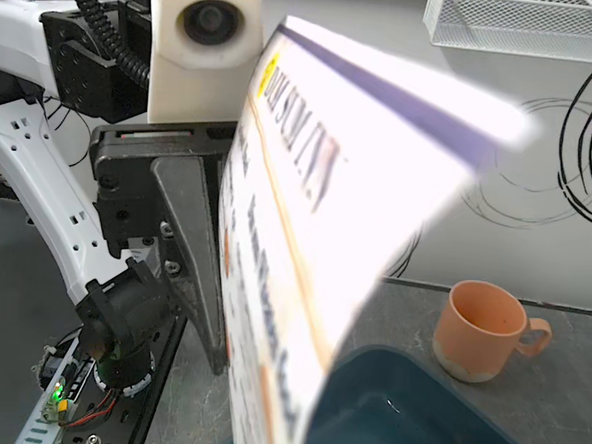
Looking through the camera, pixel [317, 150] is about 3.3 inches away.
In camera coordinates, pixel [552, 261] has a depth of 31.2 inches.
Pixel [317, 150] lies at a distance from pixel [186, 12] of about 3.6 inches.
The depth of pixel [189, 229] is 6.9 inches.
The direct distance between pixel [552, 261] and pixel [176, 84] works out to 30.1 inches.
From the lens, pixel [493, 439] is about 19.3 inches away.
From the look of it, pixel [186, 12] is 5.9 inches from the camera.
distance from pixel [493, 439] to pixel [189, 229] is roughly 17.4 inches
